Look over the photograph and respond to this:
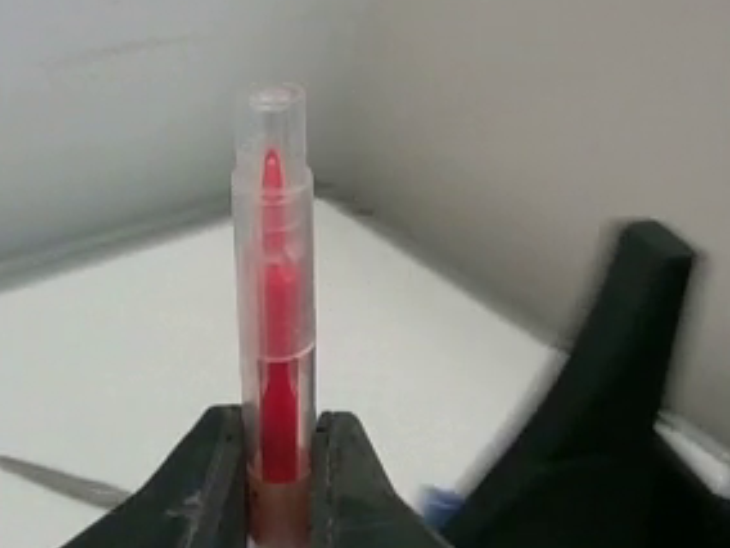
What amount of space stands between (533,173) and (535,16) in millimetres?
141

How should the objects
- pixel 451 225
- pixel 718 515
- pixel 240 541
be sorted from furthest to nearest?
pixel 451 225 > pixel 718 515 > pixel 240 541

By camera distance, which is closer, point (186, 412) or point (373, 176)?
point (186, 412)

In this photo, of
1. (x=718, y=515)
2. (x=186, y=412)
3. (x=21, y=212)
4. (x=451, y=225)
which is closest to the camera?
(x=718, y=515)

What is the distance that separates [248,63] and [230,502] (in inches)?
31.99

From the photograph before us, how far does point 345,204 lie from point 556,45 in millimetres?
253

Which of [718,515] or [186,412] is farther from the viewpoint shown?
[186,412]

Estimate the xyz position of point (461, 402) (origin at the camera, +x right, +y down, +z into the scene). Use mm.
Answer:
(74, 99, 772)

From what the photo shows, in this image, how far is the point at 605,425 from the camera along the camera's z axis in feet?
0.697

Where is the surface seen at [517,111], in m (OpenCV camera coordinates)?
(0.141, -0.149, 0.944)

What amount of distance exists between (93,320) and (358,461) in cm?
65.1

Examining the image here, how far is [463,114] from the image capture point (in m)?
0.983

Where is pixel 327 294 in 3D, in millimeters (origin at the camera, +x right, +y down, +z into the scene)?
(-32, 18, 850)

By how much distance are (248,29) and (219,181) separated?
0.146m

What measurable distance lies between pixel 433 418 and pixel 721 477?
9.34 inches

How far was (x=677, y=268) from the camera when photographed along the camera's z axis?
205 mm

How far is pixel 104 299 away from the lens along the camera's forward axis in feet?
2.501

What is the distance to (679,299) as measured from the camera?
0.680 feet

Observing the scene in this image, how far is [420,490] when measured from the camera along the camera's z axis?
2.207 ft

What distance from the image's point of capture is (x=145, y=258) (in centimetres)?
82.4

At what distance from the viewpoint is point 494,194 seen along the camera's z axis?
983 mm

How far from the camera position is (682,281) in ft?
0.676
